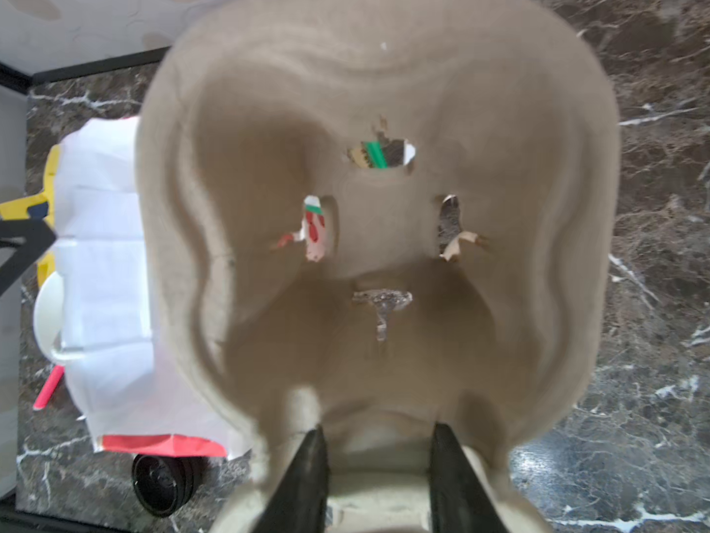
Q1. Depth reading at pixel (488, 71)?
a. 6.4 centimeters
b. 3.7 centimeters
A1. a.

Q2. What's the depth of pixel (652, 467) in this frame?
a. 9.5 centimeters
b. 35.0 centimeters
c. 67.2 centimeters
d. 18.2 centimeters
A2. b.

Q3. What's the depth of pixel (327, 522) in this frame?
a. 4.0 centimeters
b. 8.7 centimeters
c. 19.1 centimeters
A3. b.

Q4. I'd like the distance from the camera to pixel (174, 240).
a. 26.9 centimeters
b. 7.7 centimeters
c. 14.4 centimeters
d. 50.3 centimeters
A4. b.

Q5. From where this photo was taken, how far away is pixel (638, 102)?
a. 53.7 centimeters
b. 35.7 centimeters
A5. b.

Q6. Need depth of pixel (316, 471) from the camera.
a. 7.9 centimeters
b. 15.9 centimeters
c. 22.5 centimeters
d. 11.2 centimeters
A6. a.

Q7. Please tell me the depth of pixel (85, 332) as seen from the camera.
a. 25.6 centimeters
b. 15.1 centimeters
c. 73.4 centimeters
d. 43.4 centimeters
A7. a.

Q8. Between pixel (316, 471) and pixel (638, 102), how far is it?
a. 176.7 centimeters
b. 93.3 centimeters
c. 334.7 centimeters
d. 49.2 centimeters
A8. d.

